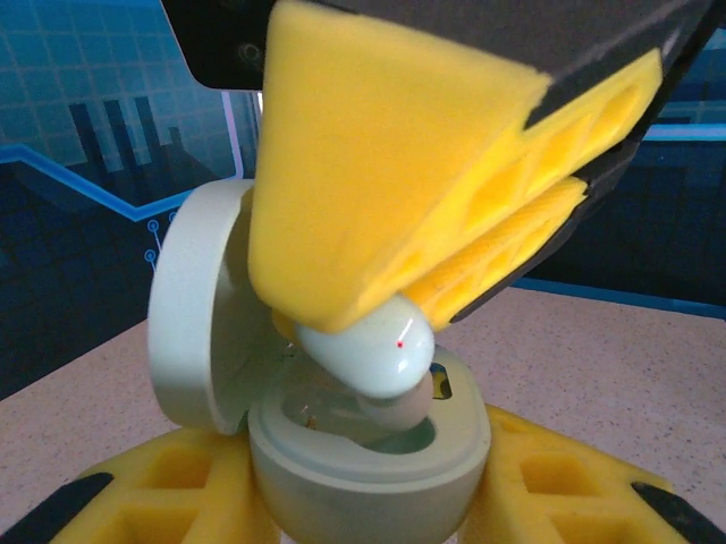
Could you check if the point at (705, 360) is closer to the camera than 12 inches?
no
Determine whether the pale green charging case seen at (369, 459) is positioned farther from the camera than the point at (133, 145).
no
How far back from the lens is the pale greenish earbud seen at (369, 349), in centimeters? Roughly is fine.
5 centimeters
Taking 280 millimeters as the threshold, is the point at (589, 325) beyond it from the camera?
yes
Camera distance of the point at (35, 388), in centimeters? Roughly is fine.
51 centimeters
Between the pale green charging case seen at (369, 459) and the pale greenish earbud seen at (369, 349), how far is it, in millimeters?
15 millimeters
